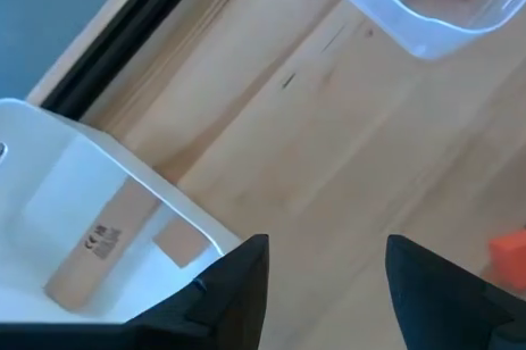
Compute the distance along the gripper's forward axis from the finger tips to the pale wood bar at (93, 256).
15.2 centimetres along the approach axis.
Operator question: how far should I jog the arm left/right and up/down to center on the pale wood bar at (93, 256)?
Slide 17.1 centimetres left and 9.0 centimetres down.
